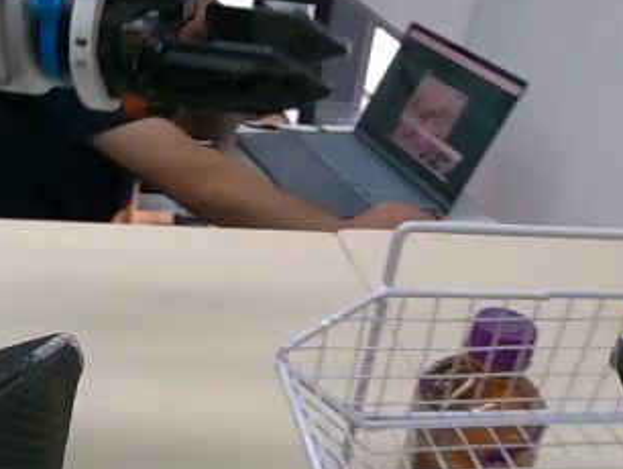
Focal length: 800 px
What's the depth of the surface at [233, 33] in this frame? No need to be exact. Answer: The depth is 40 cm.
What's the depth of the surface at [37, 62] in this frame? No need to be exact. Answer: The depth is 37 cm.
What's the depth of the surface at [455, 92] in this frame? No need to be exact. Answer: The depth is 126 cm.
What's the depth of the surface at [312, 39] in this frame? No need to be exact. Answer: The depth is 40 cm.
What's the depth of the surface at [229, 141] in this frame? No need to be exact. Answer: The depth is 135 cm.
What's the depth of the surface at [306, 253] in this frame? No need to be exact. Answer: The depth is 73 cm.
